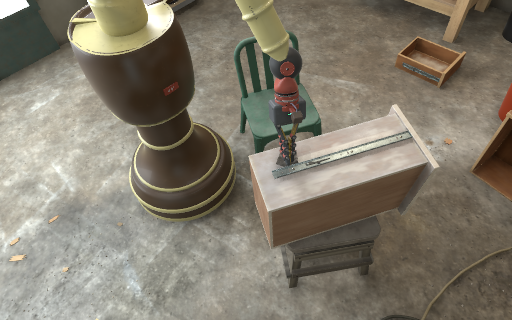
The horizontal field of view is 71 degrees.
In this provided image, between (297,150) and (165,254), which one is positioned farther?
(165,254)

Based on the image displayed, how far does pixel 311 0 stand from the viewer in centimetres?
291.5

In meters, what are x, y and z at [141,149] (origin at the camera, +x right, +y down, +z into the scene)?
(-0.576, -0.053, 1.807)

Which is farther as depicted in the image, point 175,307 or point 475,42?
point 475,42

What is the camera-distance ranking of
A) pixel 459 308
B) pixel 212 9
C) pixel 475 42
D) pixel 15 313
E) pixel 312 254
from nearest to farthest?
pixel 312 254 → pixel 459 308 → pixel 15 313 → pixel 475 42 → pixel 212 9

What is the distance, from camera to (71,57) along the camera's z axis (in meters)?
2.720

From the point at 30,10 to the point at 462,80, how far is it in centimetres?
292.8

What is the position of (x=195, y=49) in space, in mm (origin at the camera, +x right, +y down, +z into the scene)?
(-447, -816, 2650)

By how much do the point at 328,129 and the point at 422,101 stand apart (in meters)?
0.607

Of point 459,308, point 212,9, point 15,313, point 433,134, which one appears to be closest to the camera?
point 459,308

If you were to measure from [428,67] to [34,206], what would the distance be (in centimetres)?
239.5

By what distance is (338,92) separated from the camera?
225.7 centimetres

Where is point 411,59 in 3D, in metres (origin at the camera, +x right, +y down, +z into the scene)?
(0.968, -0.626, 2.235)

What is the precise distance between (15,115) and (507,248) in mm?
2898

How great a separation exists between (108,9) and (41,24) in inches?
78.51

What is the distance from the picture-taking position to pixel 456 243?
1.618 meters

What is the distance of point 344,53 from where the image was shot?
8.136ft

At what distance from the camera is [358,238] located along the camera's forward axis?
1.263 m

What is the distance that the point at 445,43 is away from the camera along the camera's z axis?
2.454 meters

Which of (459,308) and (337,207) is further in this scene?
(459,308)

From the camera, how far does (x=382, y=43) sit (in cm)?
251.0

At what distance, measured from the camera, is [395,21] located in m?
2.651

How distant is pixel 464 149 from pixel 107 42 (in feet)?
5.892
